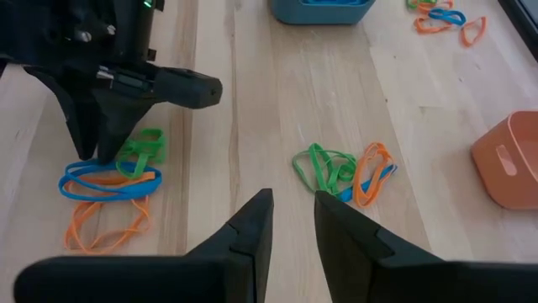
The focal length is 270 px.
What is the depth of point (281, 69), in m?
0.333
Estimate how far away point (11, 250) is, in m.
0.206
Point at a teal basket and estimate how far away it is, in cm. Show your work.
Location: (298, 13)
Edges: (272, 12), (366, 12)
Apparent span = 366 - 272 = 94 px
True span ≈ 12.9 cm
Depth = focal length · true span / apparent span = 270 · 12.9 / 94 = 37.1 cm
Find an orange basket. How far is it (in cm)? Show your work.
Location: (505, 150)
Edges: (504, 119), (504, 206)
Apparent span = 206 - 119 = 87 px
True span ≈ 9.4 cm
Depth = focal length · true span / apparent span = 270 · 9.4 / 87 = 29.2 cm
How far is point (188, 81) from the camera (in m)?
0.183
